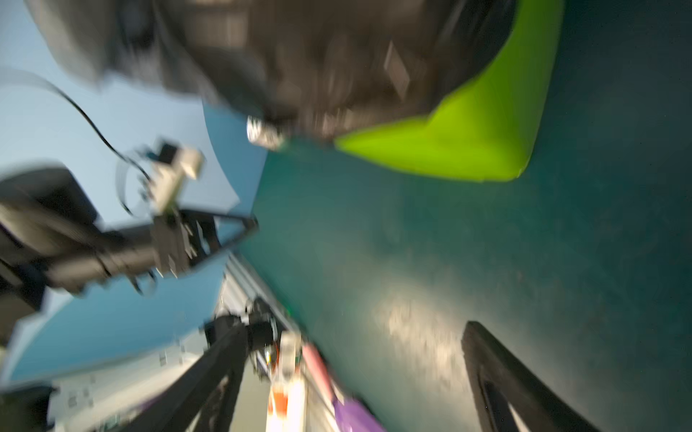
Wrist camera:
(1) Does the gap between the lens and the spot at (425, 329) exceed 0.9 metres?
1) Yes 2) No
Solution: 2)
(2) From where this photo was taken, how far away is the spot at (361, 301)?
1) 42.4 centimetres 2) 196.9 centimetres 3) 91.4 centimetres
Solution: 1)
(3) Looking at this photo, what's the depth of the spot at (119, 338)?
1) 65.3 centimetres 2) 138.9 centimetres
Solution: 1)
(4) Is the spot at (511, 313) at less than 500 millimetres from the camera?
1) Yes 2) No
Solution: 1)
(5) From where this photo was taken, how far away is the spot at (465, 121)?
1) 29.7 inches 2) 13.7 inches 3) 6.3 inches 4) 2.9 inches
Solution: 3)
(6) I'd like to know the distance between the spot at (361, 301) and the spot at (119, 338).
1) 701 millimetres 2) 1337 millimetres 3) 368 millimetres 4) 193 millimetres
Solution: 1)
